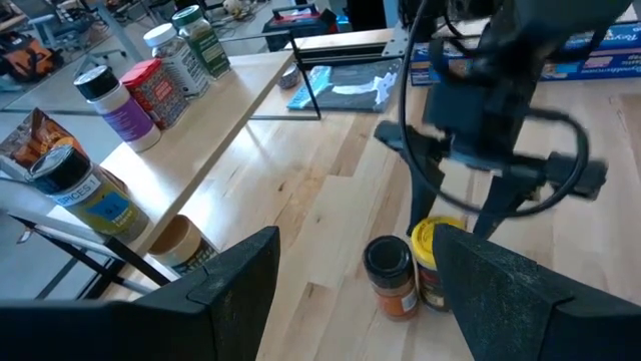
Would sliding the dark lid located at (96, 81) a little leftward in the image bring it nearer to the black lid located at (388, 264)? no
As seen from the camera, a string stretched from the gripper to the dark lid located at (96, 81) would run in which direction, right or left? left
